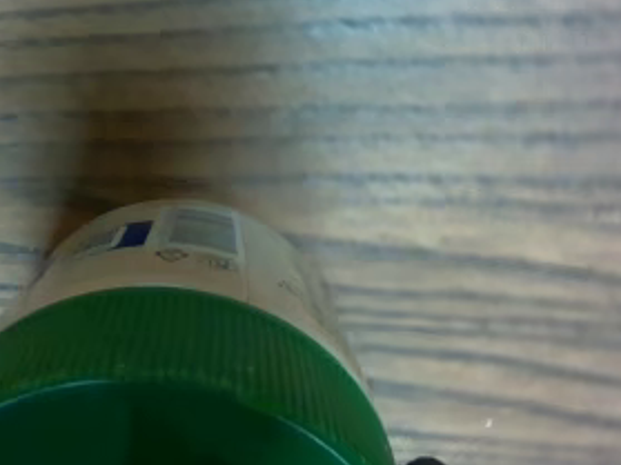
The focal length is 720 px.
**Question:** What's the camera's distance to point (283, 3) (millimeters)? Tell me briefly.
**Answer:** The distance from the camera to point (283, 3) is 143 millimeters.

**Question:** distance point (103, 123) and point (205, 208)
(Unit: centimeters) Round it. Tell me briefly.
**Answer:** As the crow flies, point (103, 123) to point (205, 208) is 3 centimeters.

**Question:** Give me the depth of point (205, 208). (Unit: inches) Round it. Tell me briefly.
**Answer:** In this image, the depth of point (205, 208) is roughly 6 inches.

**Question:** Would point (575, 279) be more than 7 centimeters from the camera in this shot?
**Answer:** yes

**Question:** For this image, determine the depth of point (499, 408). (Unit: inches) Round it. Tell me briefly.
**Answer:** The distance between the lens and point (499, 408) is 7 inches.

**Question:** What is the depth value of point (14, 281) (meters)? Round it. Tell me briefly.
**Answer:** Looking through the camera, point (14, 281) is about 0.15 meters away.

